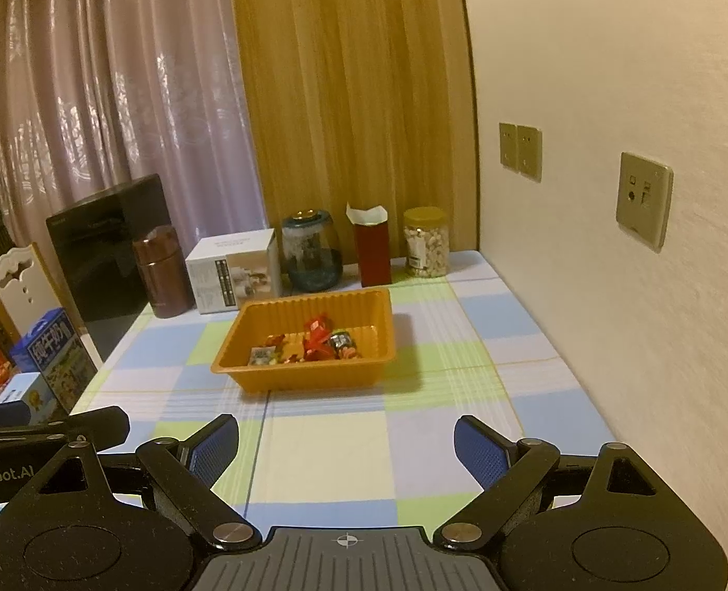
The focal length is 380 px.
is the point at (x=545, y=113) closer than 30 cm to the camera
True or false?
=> False
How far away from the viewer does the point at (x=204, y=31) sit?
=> 132.1 cm
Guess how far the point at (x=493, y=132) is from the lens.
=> 75.0 cm
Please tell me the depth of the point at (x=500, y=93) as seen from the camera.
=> 66.1 cm
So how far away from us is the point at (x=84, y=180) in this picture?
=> 151.9 cm
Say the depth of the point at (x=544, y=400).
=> 49.8 cm
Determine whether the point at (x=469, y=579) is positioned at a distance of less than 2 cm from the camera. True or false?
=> False
